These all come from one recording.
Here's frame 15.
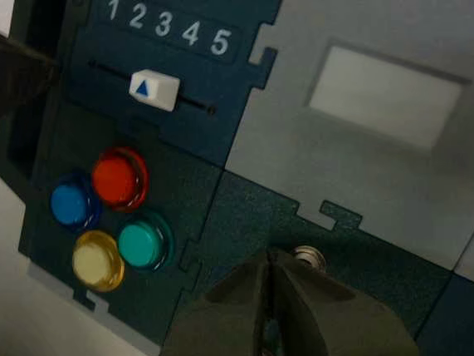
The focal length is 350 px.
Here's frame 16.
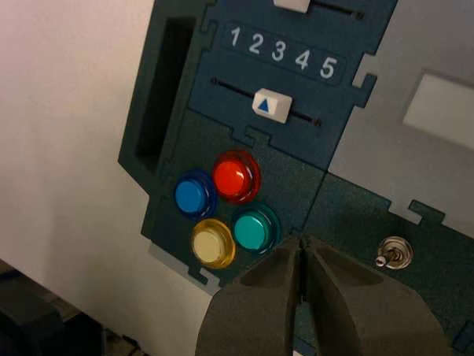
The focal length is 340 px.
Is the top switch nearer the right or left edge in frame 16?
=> right
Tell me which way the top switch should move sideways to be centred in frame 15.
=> right
